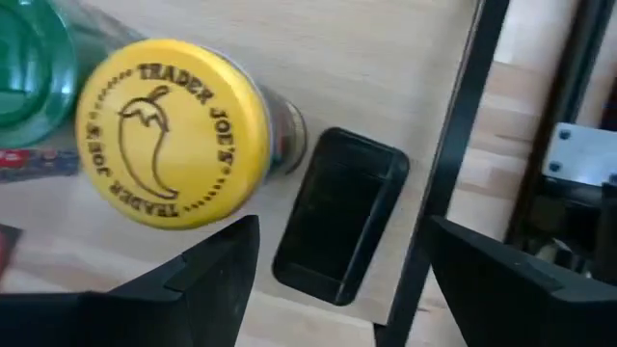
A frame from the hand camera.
Query: Tap the green lid on its side nearest the yellow-topped jar. Does it scoot left or right as the camera sees it?
Result: left
Query: Would someone who claims the green lid lies left of the image centre be mistaken?
Result: no
Query: To retreat from the yellow-topped jar, should a gripper at the image's centre head right or left in the picture?
Result: right
Query: If this picture were rotated 90 degrees clockwise, which of the green lid or the yellow-topped jar would be further left?
Result: the yellow-topped jar
